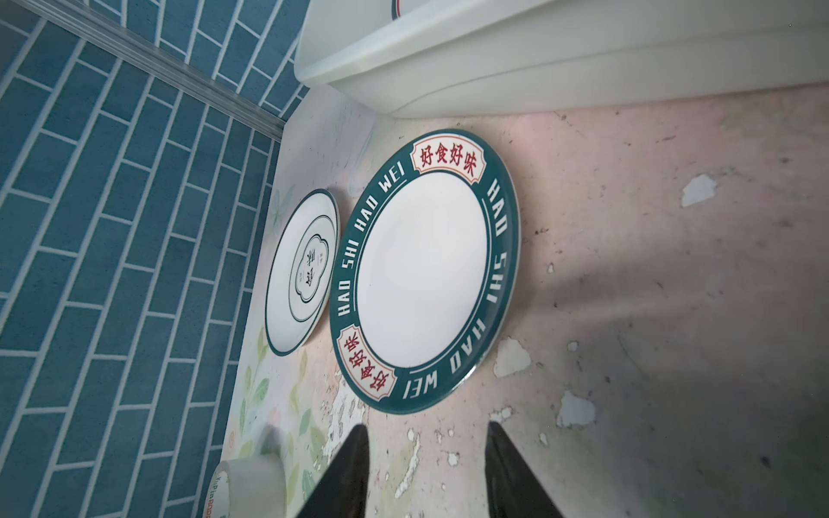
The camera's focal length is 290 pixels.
Would the gripper fingertips undershoot the plastic bin located at (464, 56) given a forward move of 70 millimeters? yes
Seen in this image, does the plastic bin located at (464, 56) lie left or right of the gripper? right
In screen terms, is the green lettered plate located at (427, 252) up or down from the plastic bin located at (464, 56)? down
Quick one: is the green lettered plate located at (427, 252) closer to the lens than the plastic bin located at (464, 56), or farther? farther
